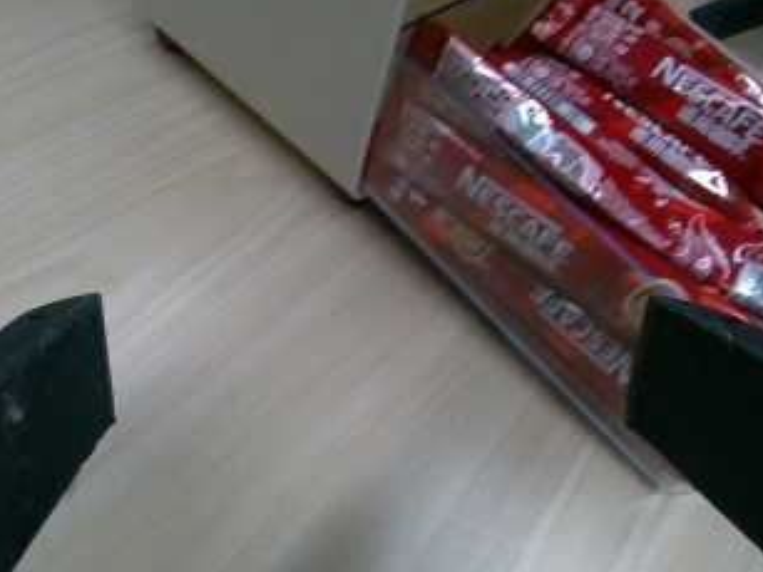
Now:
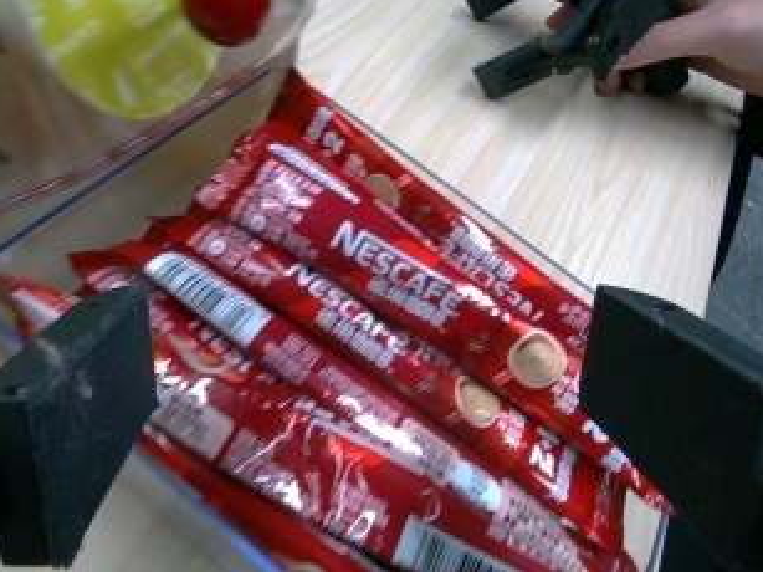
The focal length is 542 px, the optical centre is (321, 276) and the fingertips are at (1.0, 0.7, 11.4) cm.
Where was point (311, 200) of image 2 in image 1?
[635, 38]
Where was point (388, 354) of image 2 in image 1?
[696, 167]
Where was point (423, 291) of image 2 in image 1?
[732, 121]
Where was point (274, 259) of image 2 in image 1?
[592, 87]
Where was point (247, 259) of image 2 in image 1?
[569, 84]
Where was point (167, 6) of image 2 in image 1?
out of view
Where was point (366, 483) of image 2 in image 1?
[708, 233]
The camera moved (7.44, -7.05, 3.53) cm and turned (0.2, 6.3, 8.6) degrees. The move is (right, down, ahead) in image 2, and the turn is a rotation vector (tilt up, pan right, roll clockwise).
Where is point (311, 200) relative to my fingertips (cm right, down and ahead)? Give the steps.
Same point in image 1: (635, 38)
Lens distortion: small
Corrected for the turn = (635, 38) rotated by (-0.2, -6.3, -8.6) degrees = (524, 15)
Disparity in x = 524 - 311 = 213 px
Pixels from centre = 524 - 321 = 203 px
Depth = (focal length × move right - pixels from centre × move ahead) / disparity = (542 × 7.44 - 203 × 3.53) / 213 = (4032.48 - 716.59) / 213 = 3315.89 / 213 = 15.6 cm
Right of the camera = (x - centre x) × depth / focal length = (311 - 321) × 15.6 / 542 = -0.3 cm
Down from the camera = (y - centre y) × depth / focal length = (200 - 276) × 15.6 / 542 = -2.2 cm
From the fingertips = (right, down, depth) - fingertips = (-0.3, -2.2, 15.6) - (1.0, 0.7, 11.4) = (-1.3, -2.9, 4.2) cm
Between the fingers? no
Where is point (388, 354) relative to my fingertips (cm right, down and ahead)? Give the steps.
Same point in image 1: (696, 167)
Lens distortion: small
Corrected for the turn = (696, 167) rotated by (-0.2, -6.3, -8.6) degrees = (595, 129)
Disparity in y = 129 - 354 = -225 px
Pixels from centre = 129 - 276 = -147 px
Depth = (focal length × move down - pixels from centre × move ahead) / disparity = (542 × (-7.05) - (-147) × 3.53) / (-225) = (-3821.1 - (-518.91)) / (-225) = -3302.19 / (-225) = 14.7 cm
Right of the camera = (x - centre x) × depth / focal length = (388 - 321) × 14.7 / 542 = 1.8 cm
Down from the camera = (y - centre y) × depth / focal length = (354 - 276) × 14.7 / 542 = 2.1 cm
From the fingertips = (right, down, depth) - fingertips = (1.8, 2.1, 14.7) - (1.0, 0.7, 11.4) = (0.8, 1.4, 3.3) cm
Between the fingers? no
